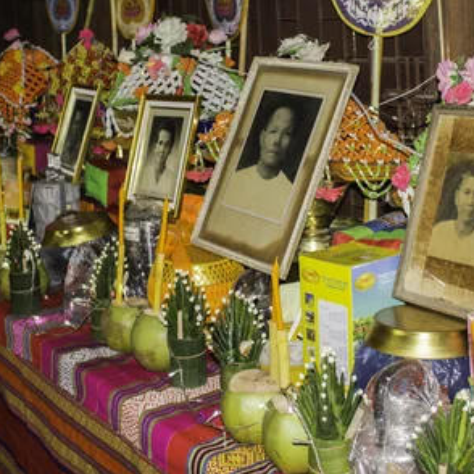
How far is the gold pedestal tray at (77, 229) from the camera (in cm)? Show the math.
Opposite edges: (40, 242), (112, 220)
Real size ≈ 20.1 cm
Size in the image = sqrt((112 - 40)^2 + (242 - 220)^2) = 75 px
Focal length ≈ 910 px
Distance = focal length * real size / size in the image = 910 * 20.1 / 75 = 243.9 cm
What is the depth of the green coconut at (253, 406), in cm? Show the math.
Opposite edges: (251, 368), (251, 444)
Real size ≈ 12.8 cm
Size in the image = 444 - 368 = 76 px
Distance = focal length * real size / size in the image = 910 * 12.8 / 76 = 153.3 cm
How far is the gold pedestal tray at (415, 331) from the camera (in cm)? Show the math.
Opposite edges: (371, 323), (468, 348)
Real size ≈ 16.4 cm
Size in the image = sqrt((468 - 371)^2 + (348 - 323)^2) = 100 px
Distance = focal length * real size / size in the image = 910 * 16.4 / 100 = 149.2 cm
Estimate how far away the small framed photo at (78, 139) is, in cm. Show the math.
Opposite edges: (87, 87), (62, 175)
Real size ≈ 32.8 cm
Size in the image = sqrt((87 - 62)^2 + (175 - 87)^2) = 91 px
Distance = focal length * real size / size in the image = 910 * 32.8 / 91 = 328.0 cm
